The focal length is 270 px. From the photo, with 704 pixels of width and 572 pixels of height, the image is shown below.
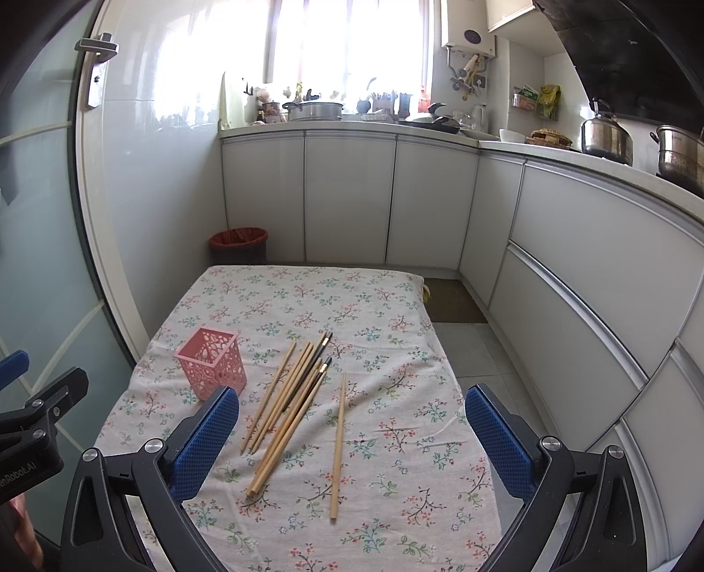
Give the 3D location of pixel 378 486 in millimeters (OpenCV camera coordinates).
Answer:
(31, 221, 285)

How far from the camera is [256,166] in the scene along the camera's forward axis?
3.455ft

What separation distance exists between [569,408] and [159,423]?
92.8cm

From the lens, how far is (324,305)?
61.7 centimetres

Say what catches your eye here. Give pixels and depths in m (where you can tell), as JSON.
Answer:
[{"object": "floral tablecloth", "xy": [387, 423], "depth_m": 0.369}, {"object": "red liner", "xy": [239, 244], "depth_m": 0.959}, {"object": "pink perforated holder", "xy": [212, 362]}]

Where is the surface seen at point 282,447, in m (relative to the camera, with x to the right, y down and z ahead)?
(-0.094, 0.184, 0.320)

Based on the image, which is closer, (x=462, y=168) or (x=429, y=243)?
(x=462, y=168)

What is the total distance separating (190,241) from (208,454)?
1.041 m

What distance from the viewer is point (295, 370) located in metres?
0.448

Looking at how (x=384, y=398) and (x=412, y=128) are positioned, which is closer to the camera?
(x=384, y=398)

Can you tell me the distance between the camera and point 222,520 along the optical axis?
0.222 m

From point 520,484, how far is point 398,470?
29.1 centimetres

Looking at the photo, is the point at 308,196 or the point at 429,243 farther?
the point at 429,243

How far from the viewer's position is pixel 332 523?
0.792 ft

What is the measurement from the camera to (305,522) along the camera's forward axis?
24.0 cm

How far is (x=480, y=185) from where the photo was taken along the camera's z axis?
3.497ft

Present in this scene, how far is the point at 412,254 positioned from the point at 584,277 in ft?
2.939

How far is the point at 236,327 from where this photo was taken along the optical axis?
21.02 inches
